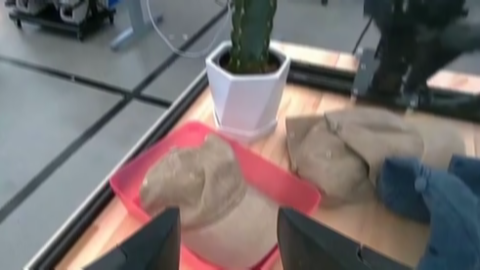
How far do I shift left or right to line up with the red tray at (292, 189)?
Right: 12.3 cm.
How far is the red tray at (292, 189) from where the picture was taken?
46.8 cm.
